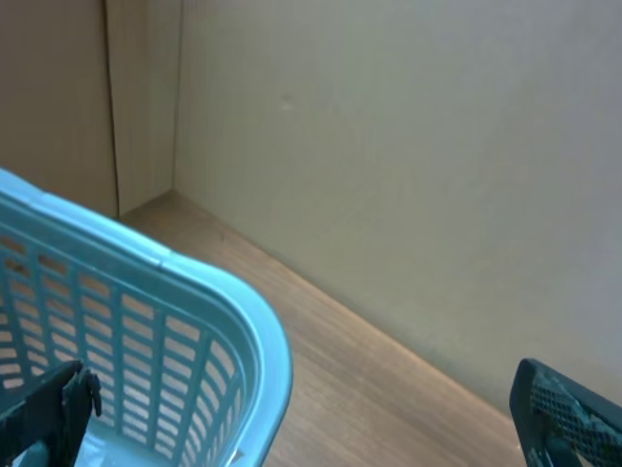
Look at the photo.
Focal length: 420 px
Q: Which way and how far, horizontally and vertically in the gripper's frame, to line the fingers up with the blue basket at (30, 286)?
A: 20.6 centimetres left / 10.2 centimetres down
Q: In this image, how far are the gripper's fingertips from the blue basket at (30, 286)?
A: approx 30.3 centimetres
